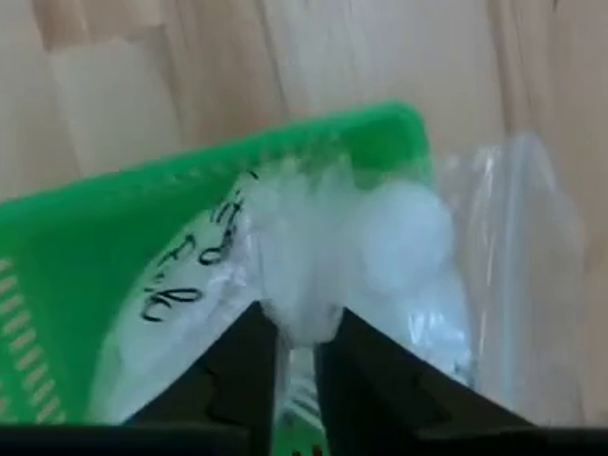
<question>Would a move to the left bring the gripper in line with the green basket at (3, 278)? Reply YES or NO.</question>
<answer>YES</answer>
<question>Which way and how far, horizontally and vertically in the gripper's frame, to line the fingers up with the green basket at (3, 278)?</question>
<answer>3.8in left, then 1.0in down</answer>
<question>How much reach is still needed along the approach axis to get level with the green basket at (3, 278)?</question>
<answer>Approximately 2.8in</answer>
